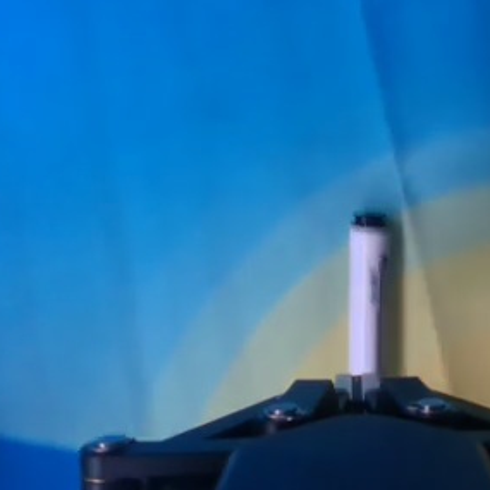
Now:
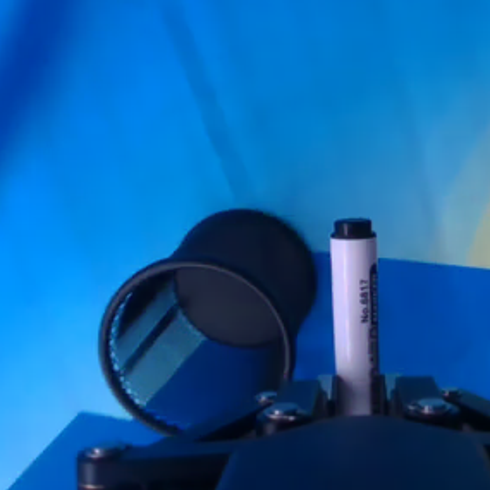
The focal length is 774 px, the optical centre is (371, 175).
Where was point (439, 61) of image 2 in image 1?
[165, 184]
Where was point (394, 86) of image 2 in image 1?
[102, 212]
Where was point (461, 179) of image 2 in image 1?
[183, 346]
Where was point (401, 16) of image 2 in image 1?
[119, 121]
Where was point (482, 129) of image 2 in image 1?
[216, 281]
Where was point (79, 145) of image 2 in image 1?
out of view
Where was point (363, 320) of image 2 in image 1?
moved
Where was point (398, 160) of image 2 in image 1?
[98, 313]
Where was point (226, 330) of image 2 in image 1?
out of view
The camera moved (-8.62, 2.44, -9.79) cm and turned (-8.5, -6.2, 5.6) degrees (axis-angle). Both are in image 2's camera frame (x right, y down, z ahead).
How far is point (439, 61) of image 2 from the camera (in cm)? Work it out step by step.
In image 1: (165, 184)
Lens distortion: small
Without the rotation = (165, 184) rotated by (8.5, 6.2, -5.6) degrees = (248, 85)
Parallax in x = 248 - 439 = -191 px
Pixels from centre = 248 - 371 = -123 px
Depth = (focal length × move right - pixels from centre × move ahead) / parallax = (774 × (-8.62) - (-123) × (-9.79)) / (-191) = (-6671.88 - 1204.17) / (-191) = -7876.05 / (-191) = 41.2 cm
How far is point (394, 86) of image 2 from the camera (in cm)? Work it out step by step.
In image 1: (102, 212)
Lens distortion: small
Without the rotation = (102, 212) rotated by (8.5, 6.2, -5.6) degrees = (192, 119)
Parallax in x = 192 - 394 = -202 px
Pixels from centre = 192 - 371 = -179 px
Depth = (focal length × move right - pixels from centre × move ahead) / parallax = (774 × (-8.62) - (-179) × (-9.79)) / (-202) = (-6671.88 - 1752.41) / (-202) = -8424.29 / (-202) = 41.7 cm
